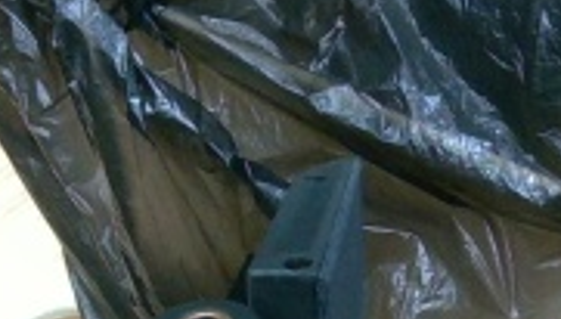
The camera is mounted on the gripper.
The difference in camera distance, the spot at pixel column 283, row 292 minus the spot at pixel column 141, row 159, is -0.063 meters.
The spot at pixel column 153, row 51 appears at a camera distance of 0.141 meters.
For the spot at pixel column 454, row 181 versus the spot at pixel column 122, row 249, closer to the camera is the spot at pixel column 454, row 181.
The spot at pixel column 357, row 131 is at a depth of 0.122 meters.
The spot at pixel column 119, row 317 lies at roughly 0.170 meters from the camera.
